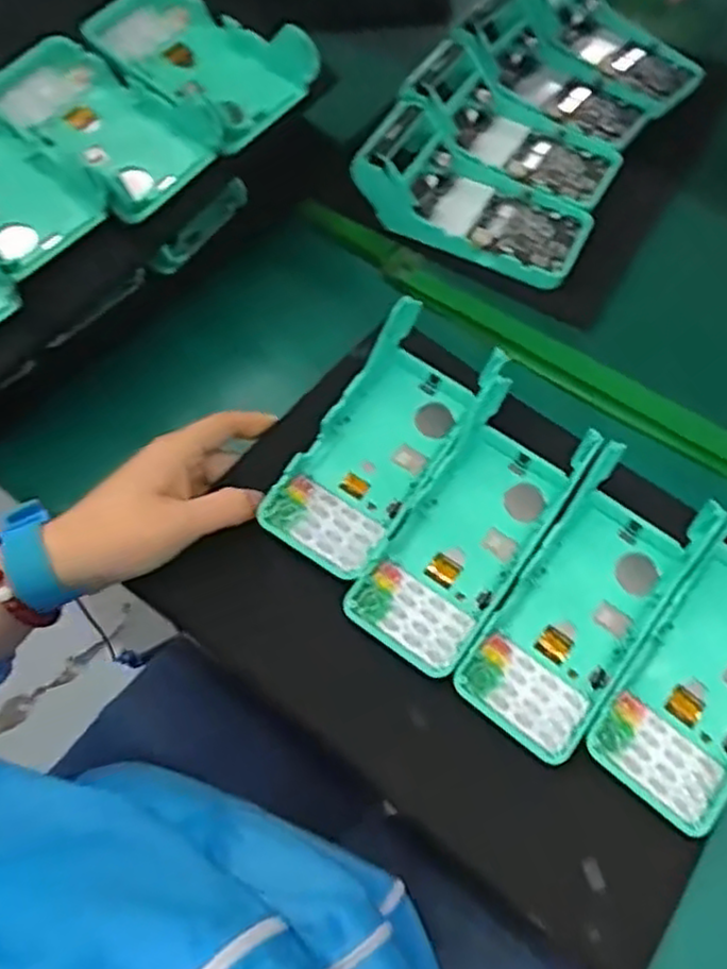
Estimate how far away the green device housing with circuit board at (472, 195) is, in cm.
54.8
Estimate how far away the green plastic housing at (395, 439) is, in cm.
46.7
